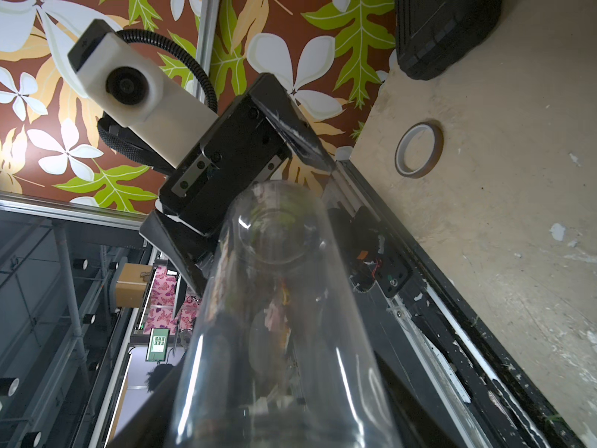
1. Between the surface at <456, 46> and the surface at <464, 345>, what's the distance (millimetres)?
409 millimeters
2. Which has more distance from the camera: the surface at <471, 49> or the surface at <382, 389>?
the surface at <471, 49>
3. How far into the scene is the surface at <456, 46>, counting from the camera (millimetres)?
403 millimeters
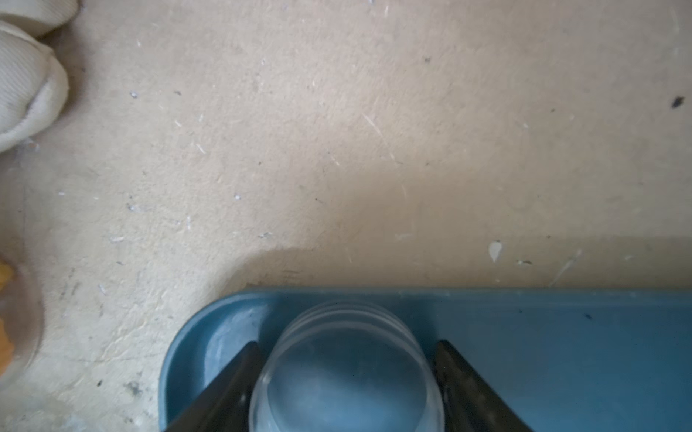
4. Between the surface at <71, 164> and the surface at <272, 363>, what's the distance (millimetres)?
106 millimeters
5. How far into the scene is the surface at <95, 242>, counting from the camera (millimetres)?
98 millimeters
